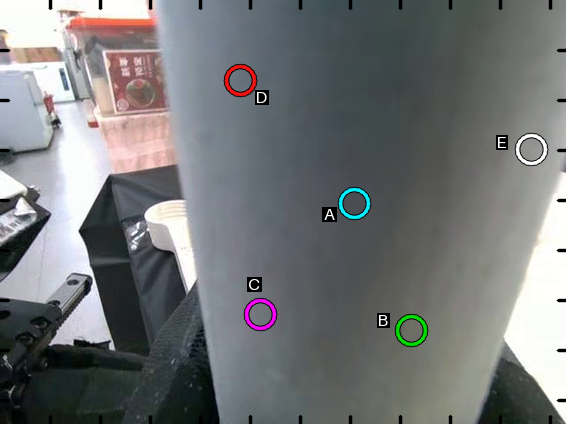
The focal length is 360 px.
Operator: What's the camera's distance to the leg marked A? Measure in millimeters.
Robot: 52 millimeters.
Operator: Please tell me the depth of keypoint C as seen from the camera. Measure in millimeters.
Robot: 60 millimeters.
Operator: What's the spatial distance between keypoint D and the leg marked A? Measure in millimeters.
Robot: 24 millimeters.
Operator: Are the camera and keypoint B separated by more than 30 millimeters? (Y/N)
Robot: Y.
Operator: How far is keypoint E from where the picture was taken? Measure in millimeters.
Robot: 51 millimeters.
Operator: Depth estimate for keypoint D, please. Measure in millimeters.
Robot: 51 millimeters.
